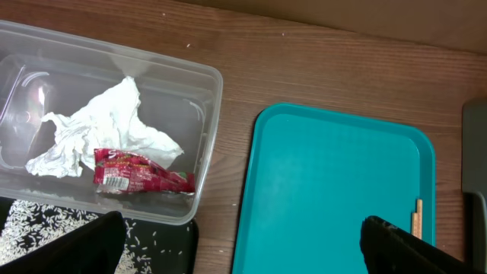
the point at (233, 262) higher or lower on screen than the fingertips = lower
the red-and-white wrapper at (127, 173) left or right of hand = left
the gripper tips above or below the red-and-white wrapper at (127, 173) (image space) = below
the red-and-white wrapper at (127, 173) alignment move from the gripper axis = 15cm left, 11cm down
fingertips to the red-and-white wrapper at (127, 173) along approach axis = 20cm
